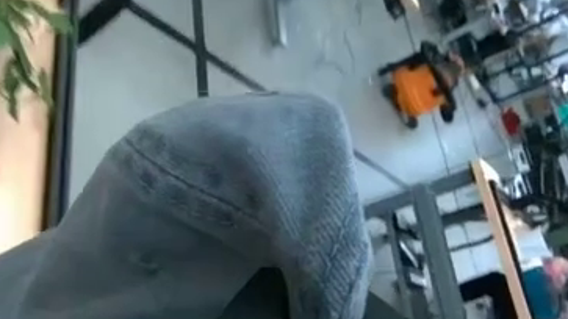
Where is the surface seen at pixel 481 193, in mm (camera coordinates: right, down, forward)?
(952, 169, 2495)

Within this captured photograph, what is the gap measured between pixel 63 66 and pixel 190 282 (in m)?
0.54

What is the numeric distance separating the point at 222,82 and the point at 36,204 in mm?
2061

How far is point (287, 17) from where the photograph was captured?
11.346 feet

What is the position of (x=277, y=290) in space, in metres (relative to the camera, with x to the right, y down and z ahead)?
(-0.001, 0.024, 0.089)

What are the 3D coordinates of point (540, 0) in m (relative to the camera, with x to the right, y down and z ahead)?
(2.810, -1.731, 5.864)

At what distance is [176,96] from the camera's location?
2.17 meters

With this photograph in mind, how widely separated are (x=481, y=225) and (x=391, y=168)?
4.323ft

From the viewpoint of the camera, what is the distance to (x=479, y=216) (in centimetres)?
267.9

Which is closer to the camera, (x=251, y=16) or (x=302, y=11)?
(x=251, y=16)

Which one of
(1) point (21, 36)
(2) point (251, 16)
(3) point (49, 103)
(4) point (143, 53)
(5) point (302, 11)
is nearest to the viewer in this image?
(1) point (21, 36)

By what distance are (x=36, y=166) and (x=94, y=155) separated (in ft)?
4.01

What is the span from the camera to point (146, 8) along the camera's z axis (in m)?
2.23

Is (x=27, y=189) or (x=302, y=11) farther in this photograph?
(x=302, y=11)

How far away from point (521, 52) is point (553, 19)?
431 mm

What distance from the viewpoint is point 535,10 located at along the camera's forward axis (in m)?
5.86

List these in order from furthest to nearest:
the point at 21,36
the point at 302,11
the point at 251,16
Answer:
the point at 302,11
the point at 251,16
the point at 21,36

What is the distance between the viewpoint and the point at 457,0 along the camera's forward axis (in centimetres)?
655.1

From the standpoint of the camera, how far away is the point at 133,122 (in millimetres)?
1894

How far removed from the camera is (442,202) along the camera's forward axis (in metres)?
2.79

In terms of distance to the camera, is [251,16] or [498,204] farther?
[251,16]

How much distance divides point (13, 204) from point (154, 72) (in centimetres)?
171.7

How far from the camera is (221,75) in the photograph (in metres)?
2.52
